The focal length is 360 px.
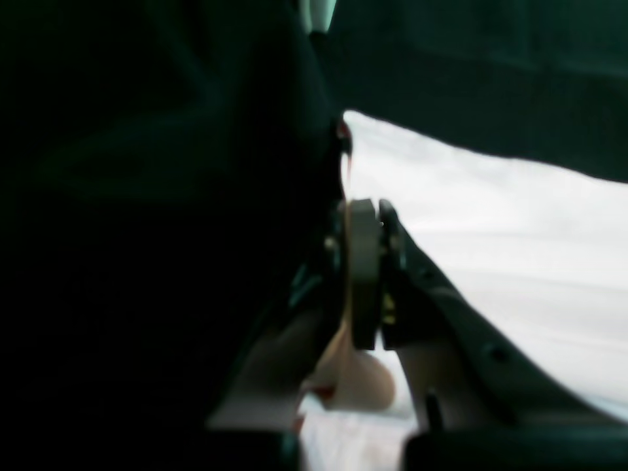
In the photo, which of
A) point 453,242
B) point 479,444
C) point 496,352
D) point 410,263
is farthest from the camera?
point 453,242

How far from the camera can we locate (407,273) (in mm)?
83

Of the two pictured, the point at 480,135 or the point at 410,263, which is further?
the point at 480,135

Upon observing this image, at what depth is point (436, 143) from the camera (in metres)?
0.207

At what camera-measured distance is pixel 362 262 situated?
97 millimetres

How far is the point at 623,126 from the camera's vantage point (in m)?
0.204

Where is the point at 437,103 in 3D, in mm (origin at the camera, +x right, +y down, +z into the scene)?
(78, -83, 216)

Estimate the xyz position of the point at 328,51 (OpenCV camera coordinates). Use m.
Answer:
(0.010, -0.121, 0.235)

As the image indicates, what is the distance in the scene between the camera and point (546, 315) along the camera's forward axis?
0.167m

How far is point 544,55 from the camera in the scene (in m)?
0.222

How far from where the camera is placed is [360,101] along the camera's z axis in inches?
8.69

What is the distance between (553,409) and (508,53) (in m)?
0.248

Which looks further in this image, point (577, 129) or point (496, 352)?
point (577, 129)

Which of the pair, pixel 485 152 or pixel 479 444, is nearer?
pixel 479 444

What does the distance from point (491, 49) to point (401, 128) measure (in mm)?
88

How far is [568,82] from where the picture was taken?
0.706 feet

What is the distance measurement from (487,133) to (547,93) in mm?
54

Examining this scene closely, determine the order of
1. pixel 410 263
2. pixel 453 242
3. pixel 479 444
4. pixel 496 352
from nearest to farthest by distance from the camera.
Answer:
1. pixel 479 444
2. pixel 496 352
3. pixel 410 263
4. pixel 453 242

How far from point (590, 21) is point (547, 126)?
10.3cm

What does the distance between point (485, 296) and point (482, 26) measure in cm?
18.5

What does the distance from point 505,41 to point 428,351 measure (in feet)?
0.790

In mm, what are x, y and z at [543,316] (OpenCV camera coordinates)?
(117, 42, 167)

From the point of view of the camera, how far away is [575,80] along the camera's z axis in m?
0.215
